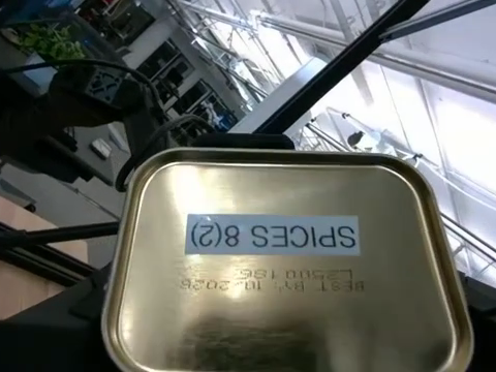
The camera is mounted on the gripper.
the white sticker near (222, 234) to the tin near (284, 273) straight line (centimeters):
1.4
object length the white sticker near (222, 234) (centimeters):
3.5
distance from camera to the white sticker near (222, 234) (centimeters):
6.8
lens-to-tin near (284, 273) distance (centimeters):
6.4
